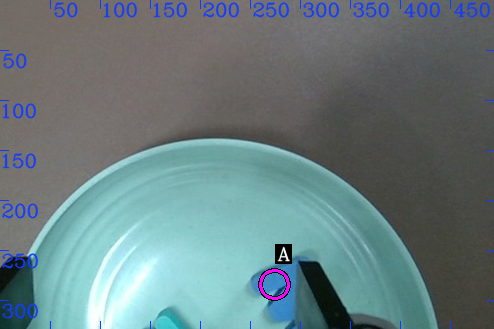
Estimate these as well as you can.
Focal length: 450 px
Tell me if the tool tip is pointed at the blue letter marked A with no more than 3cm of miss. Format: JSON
{"value": false}
